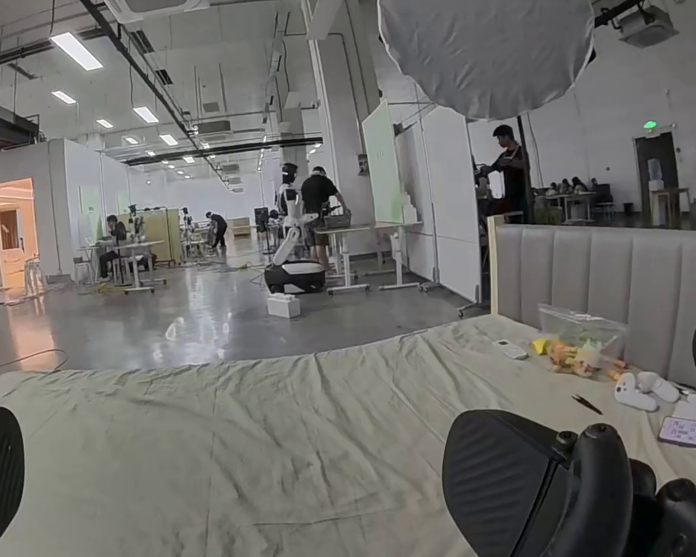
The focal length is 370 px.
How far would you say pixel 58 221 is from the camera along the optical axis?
18.252 feet

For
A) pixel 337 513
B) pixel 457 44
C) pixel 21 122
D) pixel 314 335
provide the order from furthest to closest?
1. pixel 21 122
2. pixel 314 335
3. pixel 457 44
4. pixel 337 513

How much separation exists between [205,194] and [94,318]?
164.46 inches

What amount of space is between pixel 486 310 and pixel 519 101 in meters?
2.12

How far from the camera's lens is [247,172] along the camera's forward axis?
7312 millimetres

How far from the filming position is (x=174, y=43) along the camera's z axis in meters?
6.25

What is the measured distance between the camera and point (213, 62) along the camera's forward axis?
712.8 centimetres

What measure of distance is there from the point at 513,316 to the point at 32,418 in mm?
1626

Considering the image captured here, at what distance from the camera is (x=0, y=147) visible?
4.73m

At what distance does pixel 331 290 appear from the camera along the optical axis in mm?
4365

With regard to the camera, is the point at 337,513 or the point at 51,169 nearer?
the point at 337,513

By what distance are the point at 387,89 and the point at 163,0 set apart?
4.52 metres

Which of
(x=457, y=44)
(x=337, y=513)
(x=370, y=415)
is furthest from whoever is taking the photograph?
(x=457, y=44)

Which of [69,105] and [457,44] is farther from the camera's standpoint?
[69,105]

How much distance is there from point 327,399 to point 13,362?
2.88 metres

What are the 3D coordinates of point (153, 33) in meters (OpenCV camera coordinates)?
(-3.697, -5.015, 5.749)

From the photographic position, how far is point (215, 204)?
720.2 centimetres

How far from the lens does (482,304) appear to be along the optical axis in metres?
3.20

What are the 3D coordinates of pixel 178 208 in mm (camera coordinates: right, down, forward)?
(-3339, -1376, 6844)

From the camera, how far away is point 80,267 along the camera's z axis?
19.014 ft

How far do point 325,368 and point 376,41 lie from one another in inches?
271.33

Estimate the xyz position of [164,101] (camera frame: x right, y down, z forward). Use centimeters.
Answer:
(-358.6, -359.6, 635.0)
